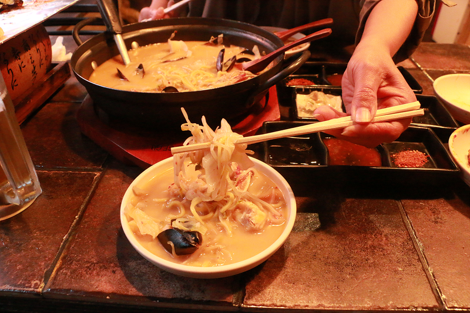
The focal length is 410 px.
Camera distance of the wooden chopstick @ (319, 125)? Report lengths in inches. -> 13.7 in
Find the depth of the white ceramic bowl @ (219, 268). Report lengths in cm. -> 30.2 cm
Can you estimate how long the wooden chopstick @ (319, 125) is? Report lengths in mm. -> 225 mm
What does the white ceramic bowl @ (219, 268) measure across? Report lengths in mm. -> 130 mm
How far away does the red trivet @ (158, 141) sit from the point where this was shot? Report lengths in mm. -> 460 mm
